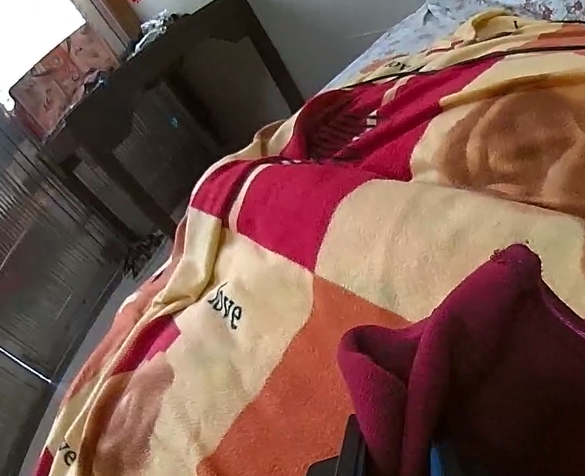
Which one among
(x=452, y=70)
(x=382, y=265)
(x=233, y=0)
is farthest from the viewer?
(x=233, y=0)

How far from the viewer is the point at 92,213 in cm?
203.1

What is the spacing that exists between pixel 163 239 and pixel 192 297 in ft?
5.63

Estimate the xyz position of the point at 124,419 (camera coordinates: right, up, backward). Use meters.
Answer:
(-0.140, -0.131, -0.279)

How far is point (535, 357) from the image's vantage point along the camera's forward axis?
96 millimetres

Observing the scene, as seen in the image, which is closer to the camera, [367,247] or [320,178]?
[367,247]

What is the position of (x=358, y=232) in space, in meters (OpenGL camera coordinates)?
(0.036, 0.003, -0.224)

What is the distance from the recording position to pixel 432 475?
2.93 inches

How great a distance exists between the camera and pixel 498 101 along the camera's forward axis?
0.24 meters

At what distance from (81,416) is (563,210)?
41.6 cm

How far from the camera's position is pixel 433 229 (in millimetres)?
192

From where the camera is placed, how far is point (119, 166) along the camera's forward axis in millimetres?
1302

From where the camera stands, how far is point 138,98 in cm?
131.4

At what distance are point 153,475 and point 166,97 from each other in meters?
2.28

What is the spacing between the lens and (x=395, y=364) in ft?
0.37

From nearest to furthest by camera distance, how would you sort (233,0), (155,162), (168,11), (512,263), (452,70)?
(512,263) < (452,70) < (233,0) < (168,11) < (155,162)

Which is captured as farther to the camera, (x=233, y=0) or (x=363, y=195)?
(x=233, y=0)

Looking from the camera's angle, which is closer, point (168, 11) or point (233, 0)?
point (233, 0)

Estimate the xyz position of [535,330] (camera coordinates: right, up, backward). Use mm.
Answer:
(68, -24, -98)

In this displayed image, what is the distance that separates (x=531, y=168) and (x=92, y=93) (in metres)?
1.35

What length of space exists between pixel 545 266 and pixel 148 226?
2.16 metres

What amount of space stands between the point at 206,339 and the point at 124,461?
0.384 feet

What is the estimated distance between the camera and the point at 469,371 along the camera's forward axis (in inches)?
3.87
